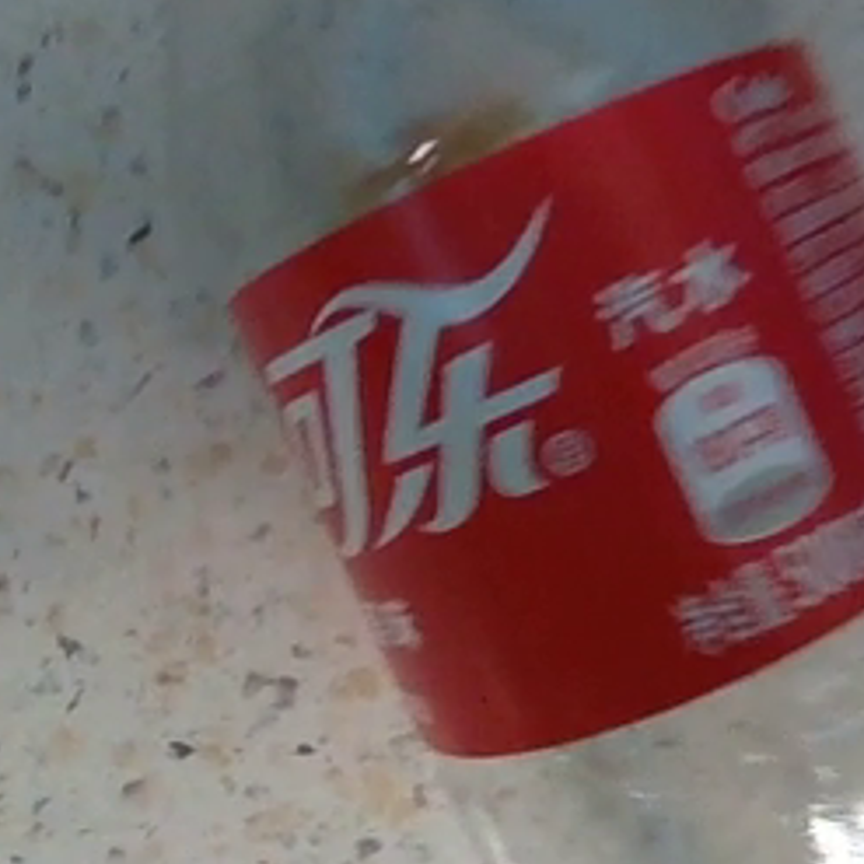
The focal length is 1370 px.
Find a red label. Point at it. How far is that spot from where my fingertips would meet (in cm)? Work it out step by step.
Where the fingertips would meet: at (637, 746), depth ≈ 9.3 cm
Red label: at (631, 421), depth ≈ 10.7 cm
Forward = object depth − fingertip depth = 10.7 − 9.3 = 1.4 cm
Right of the fingertips ≈ 0.0 cm
Down from the fingertips ≈ -2.1 cm
Straight-line distance = √(forward² + right² + down²) = √(1.4² + 0.0² + (-2.1)²) = 2.5 cm
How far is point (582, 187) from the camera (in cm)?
10.9
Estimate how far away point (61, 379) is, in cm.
14.9
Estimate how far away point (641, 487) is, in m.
0.106
